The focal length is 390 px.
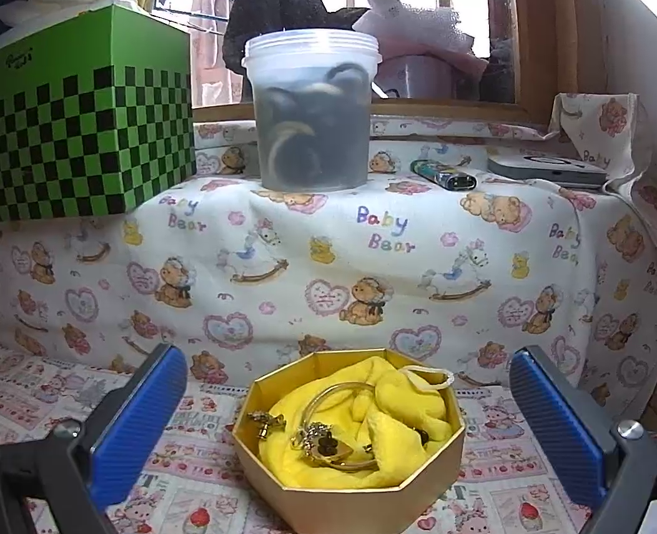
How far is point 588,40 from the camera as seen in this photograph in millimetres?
264

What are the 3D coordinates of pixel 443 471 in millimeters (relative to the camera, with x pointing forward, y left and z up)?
(162, -54, -101)

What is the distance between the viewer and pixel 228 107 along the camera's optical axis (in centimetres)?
36.1

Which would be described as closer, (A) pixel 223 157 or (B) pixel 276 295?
(B) pixel 276 295

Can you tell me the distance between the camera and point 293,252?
0.239 m

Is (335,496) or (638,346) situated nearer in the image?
(335,496)

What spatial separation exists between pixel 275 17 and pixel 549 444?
68.3cm

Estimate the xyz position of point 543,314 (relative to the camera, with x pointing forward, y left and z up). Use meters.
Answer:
(0.245, -0.154, -0.037)

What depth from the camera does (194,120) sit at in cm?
35.3

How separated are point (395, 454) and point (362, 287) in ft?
0.387

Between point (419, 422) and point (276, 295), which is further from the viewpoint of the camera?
point (276, 295)

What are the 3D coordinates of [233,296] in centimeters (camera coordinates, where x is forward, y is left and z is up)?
(25.3, 6.4, -2.0)

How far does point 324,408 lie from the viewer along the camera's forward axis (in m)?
0.230

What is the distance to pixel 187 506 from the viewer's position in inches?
6.70

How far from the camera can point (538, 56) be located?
0.316m

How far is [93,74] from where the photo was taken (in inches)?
6.93

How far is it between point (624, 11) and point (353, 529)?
45.9cm

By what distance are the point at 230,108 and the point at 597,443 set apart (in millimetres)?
393

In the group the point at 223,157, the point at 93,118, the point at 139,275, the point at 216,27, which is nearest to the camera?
the point at 93,118

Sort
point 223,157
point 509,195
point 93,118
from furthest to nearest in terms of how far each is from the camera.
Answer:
point 223,157, point 509,195, point 93,118

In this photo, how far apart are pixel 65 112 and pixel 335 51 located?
17.7cm

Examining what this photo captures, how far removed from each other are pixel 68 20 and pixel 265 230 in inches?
7.67

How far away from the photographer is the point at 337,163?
240 mm
